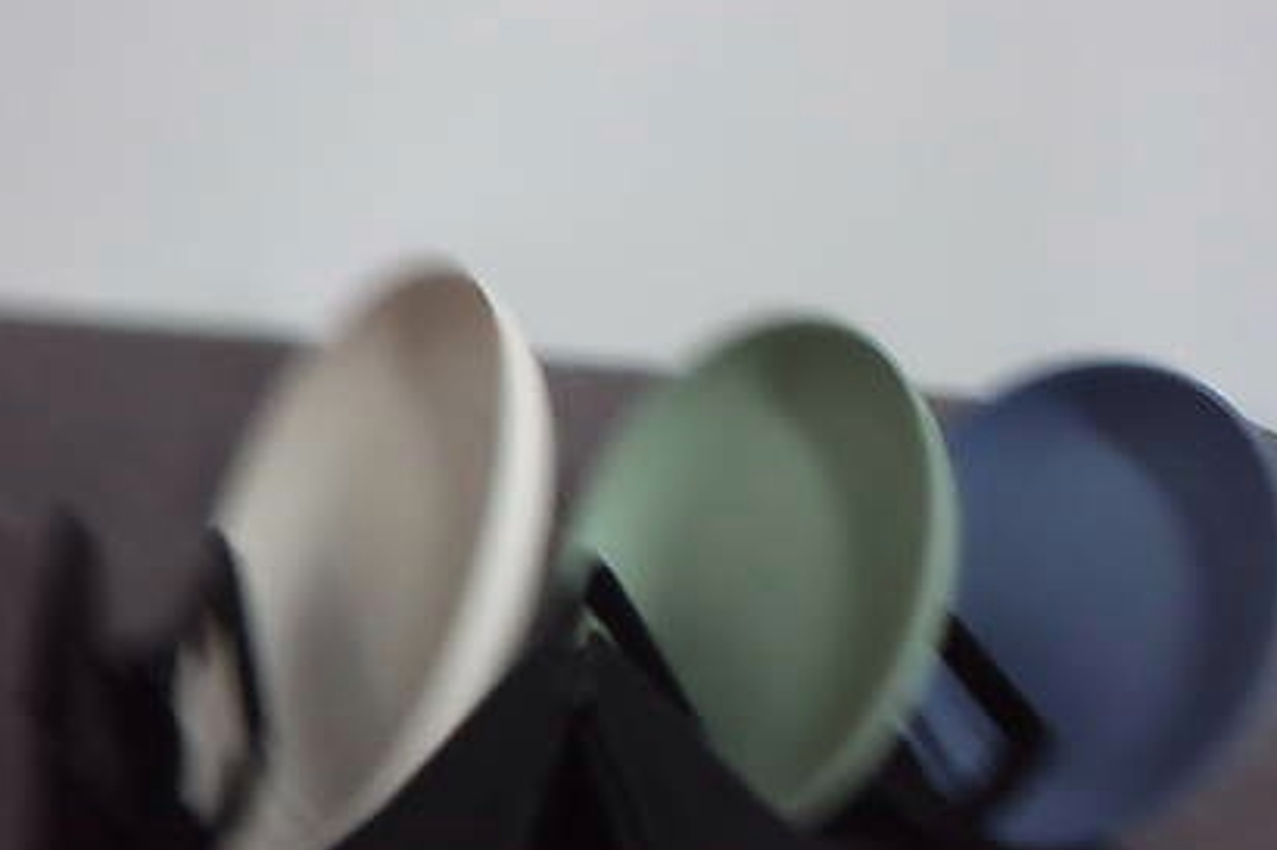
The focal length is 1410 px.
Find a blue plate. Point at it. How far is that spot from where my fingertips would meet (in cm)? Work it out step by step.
Where the fingertips would meet: at (582, 733), depth ≈ 12.3 cm
Blue plate: at (1132, 540), depth ≈ 57.1 cm
Forward = object depth - fingertip depth = 57.1 - 12.3 = 44.8 cm
Right of the fingertips ≈ 22.5 cm
Down from the fingertips ≈ 2.9 cm
Total distance = sqrt(forward^2 + right^2 + down^2) = sqrt(44.8^2 + 22.5^2 + 2.9^2) = 50.2 cm
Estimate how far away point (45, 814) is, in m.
0.397
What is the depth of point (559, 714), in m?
0.111
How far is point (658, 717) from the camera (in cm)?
11.1
